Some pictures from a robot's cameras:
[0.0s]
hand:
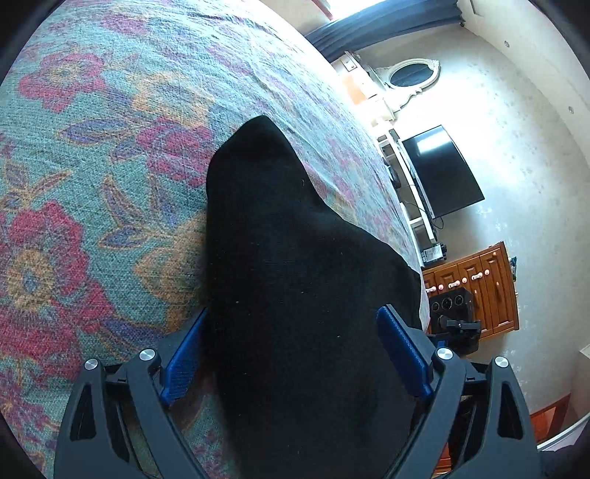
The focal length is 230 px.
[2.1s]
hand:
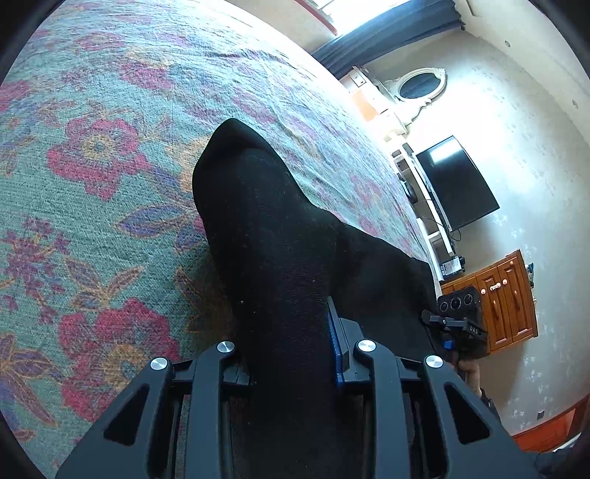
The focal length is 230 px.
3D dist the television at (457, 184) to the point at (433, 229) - 48.5 cm
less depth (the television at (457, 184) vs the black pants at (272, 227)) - the black pants
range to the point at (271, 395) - 7.0 cm
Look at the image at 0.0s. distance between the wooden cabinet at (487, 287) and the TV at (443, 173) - 103.0 cm
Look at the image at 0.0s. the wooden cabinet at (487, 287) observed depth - 114.8 cm
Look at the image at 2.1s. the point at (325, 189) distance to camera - 30.3 cm
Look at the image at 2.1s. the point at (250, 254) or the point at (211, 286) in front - the point at (250, 254)
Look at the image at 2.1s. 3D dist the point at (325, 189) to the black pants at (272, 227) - 22.1 cm
